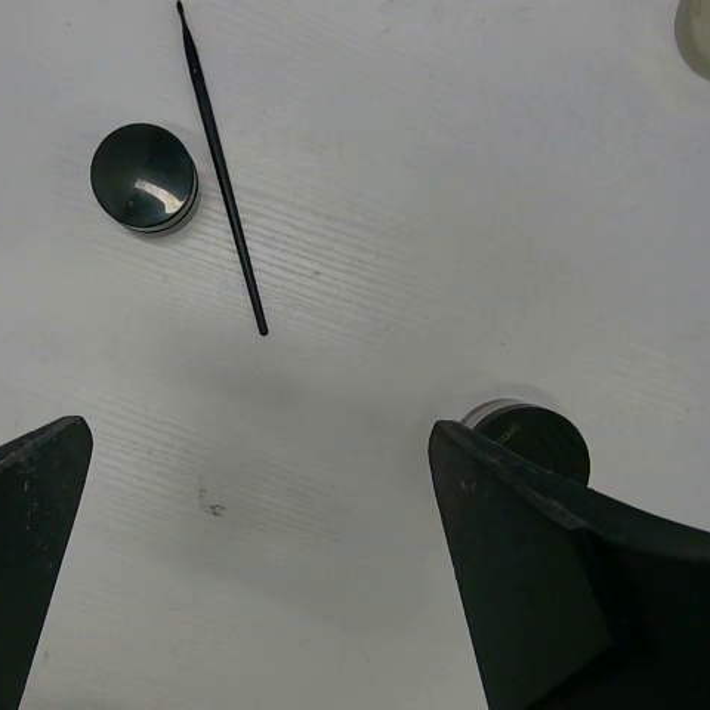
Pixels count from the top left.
Prompt: Which way, and how far, should the hand shift sideways to be centered on the thin black pencil at (x=195, y=73)? I need it in centimetres.
Response: left 3.6 cm

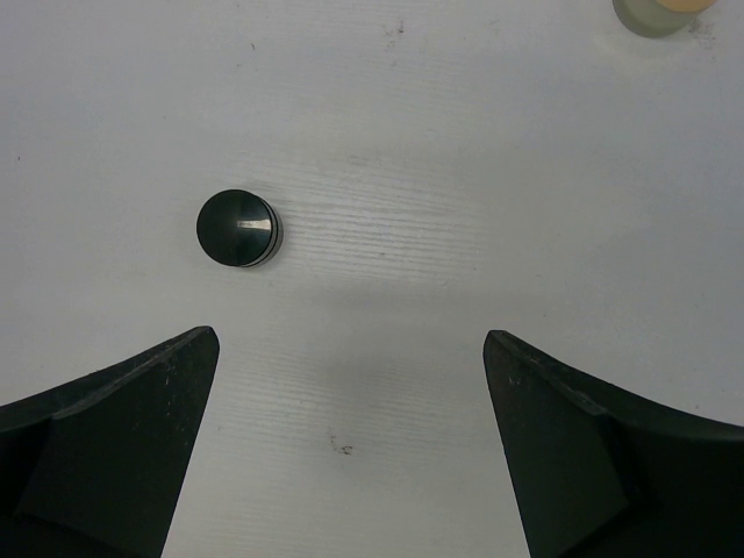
Prompt: Which way, and how far, should the hand shift sideways to be centered on the tan jar at (x=663, y=20)? I need it in centimetres.
Response: right 18.3 cm

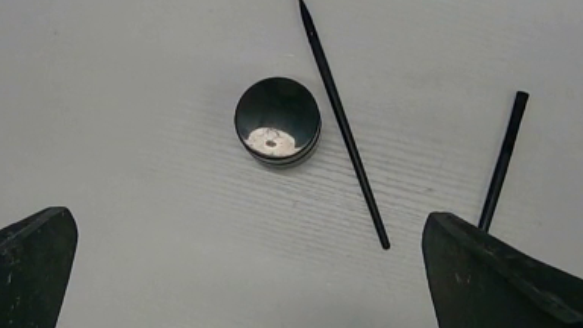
Prompt: Which way, and how far, should the hand shift sideways to be centered on the thin black stick at (x=304, y=12)? I need it in centimetres.
Response: right 2.5 cm

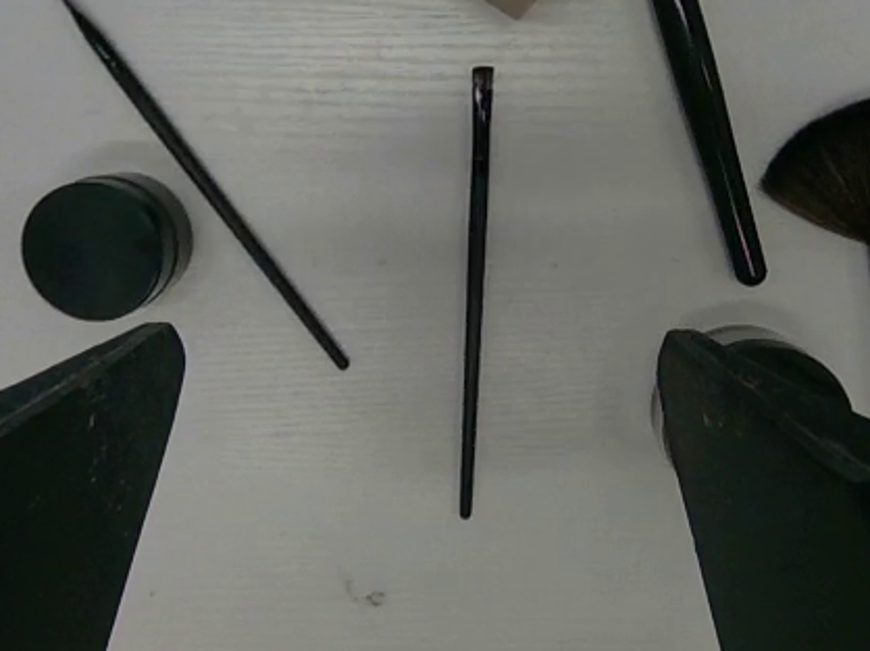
Prompt: Which way, and how far, should the hand shift sideways to be centered on the thin brush at (x=94, y=36)? I need it in centimetres.
Response: left 11.3 cm

